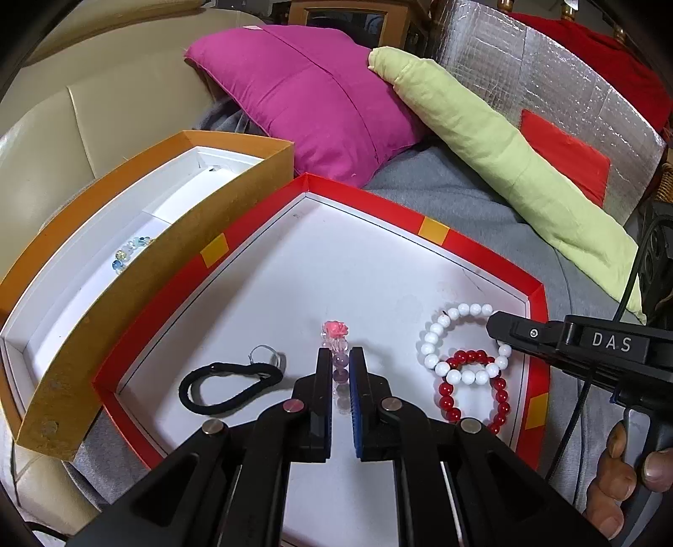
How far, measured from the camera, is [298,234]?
22.2 cm

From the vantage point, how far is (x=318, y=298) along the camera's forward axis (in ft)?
0.606

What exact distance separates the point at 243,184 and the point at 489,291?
23.6cm

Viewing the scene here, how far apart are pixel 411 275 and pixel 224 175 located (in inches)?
9.40

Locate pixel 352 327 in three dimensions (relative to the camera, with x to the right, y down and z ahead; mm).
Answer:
(11, 26, 172)

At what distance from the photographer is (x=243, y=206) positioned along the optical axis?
0.205 meters

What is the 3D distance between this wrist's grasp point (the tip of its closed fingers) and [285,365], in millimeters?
40

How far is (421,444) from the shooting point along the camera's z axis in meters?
0.060

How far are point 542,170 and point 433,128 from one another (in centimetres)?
18.7

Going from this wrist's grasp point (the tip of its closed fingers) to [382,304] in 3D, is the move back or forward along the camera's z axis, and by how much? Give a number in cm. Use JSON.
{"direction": "forward", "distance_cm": 5.6}

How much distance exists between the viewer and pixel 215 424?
0.066m

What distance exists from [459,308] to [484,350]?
3.9 centimetres

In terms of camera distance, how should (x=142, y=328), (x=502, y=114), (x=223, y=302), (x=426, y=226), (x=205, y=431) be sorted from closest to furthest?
(x=205, y=431) → (x=142, y=328) → (x=223, y=302) → (x=426, y=226) → (x=502, y=114)

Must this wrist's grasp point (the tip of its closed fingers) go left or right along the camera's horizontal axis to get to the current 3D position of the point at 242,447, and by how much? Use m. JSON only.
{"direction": "left", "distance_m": 0.029}

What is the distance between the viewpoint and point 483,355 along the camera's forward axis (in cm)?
15.5

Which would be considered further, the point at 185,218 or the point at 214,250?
the point at 214,250

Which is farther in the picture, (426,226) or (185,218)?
(426,226)

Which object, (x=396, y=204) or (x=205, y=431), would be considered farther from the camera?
(x=396, y=204)

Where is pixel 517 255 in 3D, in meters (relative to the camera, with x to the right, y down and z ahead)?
(0.232, -0.042, 0.269)

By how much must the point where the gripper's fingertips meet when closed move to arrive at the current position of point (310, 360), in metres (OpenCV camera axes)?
(-0.016, 0.010, 0.025)

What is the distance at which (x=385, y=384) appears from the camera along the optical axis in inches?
3.68

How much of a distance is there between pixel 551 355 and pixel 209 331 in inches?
8.53

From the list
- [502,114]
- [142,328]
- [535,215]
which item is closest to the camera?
[142,328]

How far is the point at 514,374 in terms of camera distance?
15.8 centimetres

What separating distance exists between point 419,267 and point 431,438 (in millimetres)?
168

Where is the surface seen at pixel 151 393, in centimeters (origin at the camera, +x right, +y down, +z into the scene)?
(-12.1, 6.8, 12.7)

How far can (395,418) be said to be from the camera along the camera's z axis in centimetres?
7.2
